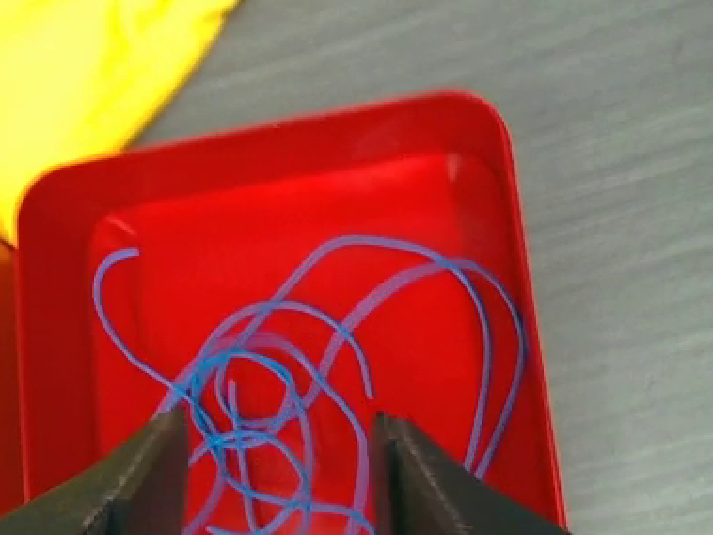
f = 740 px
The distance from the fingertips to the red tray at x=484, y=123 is 15.9 cm.
